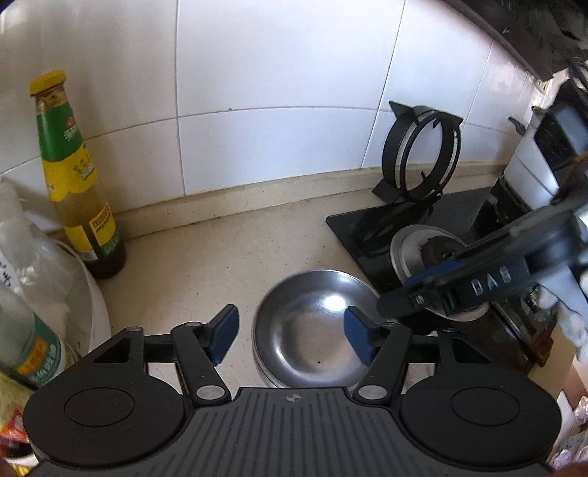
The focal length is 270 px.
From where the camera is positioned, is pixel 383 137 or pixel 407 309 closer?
pixel 407 309

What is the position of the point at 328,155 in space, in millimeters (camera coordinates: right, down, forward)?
(59, -158, 450)

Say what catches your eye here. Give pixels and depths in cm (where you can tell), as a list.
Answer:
- sauce bottle (73,177): 20.4 cm
- white pot (533,165)
- bench (205,264): 35.6 cm
- black pan support (423,154): 55.1 cm

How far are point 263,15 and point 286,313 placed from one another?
13.32 inches

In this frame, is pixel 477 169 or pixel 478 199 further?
pixel 477 169

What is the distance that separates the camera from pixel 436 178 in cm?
54.6

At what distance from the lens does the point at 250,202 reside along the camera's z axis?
16.87 inches

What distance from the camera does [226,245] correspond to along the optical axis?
38.3 centimetres

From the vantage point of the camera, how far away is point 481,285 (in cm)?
10.5

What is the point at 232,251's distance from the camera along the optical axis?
37.7 cm

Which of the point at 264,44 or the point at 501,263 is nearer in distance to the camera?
the point at 501,263

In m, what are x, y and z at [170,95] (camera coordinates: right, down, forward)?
(-0.146, -0.181, 0.268)

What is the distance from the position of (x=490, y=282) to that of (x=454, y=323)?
0.280 meters

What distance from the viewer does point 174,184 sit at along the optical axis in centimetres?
35.9

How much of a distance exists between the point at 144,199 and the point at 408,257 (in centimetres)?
40.1

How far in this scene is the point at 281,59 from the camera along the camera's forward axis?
29.6cm

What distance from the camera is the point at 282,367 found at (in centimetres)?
21.5

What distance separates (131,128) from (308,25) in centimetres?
25.9
